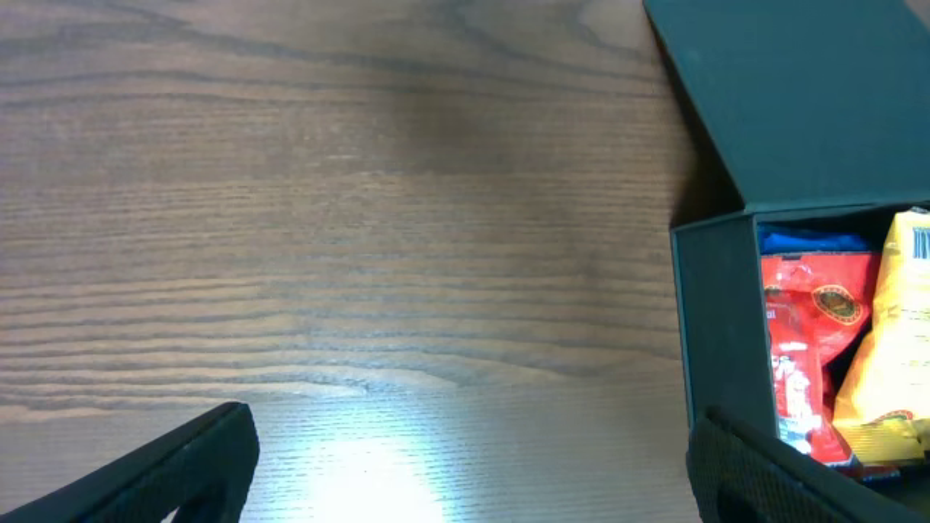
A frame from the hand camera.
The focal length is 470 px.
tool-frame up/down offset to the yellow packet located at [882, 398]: 12.7 cm down
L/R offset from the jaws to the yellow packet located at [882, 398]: 25.2 cm to the right
